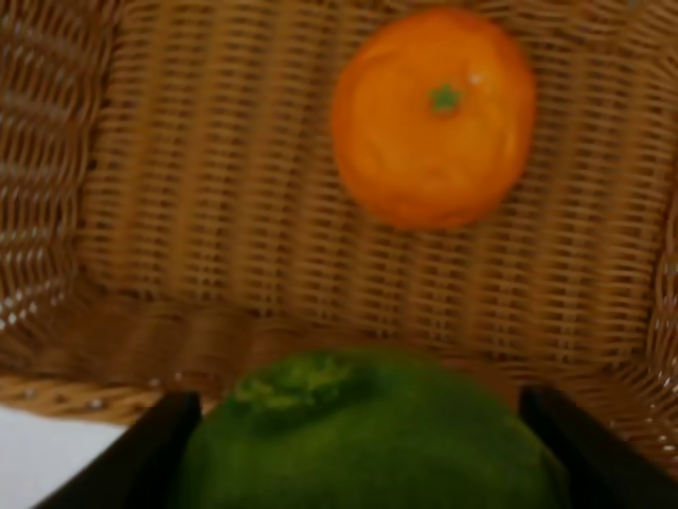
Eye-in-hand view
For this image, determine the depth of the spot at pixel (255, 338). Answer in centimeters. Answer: 24.6 cm
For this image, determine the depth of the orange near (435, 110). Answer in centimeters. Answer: 23.6 cm
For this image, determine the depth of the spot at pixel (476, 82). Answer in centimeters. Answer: 23.5 cm
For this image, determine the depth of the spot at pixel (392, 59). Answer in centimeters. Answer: 23.8 cm
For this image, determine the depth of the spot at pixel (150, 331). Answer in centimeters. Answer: 24.2 cm
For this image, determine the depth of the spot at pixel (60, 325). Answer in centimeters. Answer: 23.9 cm
